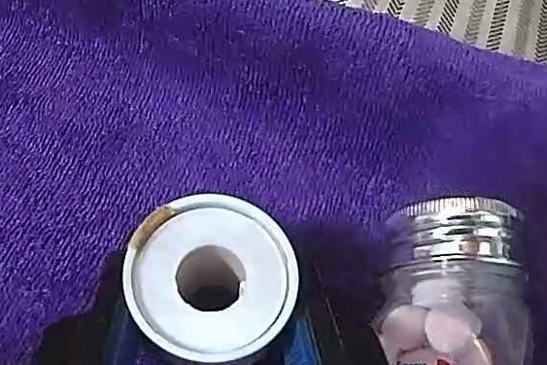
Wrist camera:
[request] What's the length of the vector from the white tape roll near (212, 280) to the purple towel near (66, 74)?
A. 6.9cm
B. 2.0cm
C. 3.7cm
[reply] A
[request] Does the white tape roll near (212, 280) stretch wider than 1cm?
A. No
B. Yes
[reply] B
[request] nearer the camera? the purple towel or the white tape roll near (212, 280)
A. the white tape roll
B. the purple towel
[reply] A
